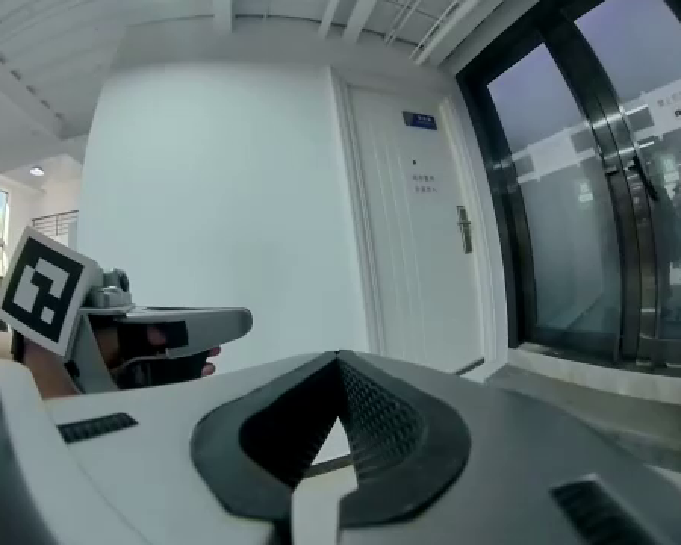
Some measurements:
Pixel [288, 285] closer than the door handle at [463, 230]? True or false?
True.
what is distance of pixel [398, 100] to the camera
1.30 metres.
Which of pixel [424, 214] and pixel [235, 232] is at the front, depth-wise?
Pixel [235, 232].
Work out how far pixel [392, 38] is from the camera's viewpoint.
1.21 metres.
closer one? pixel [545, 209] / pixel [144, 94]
Pixel [144, 94].
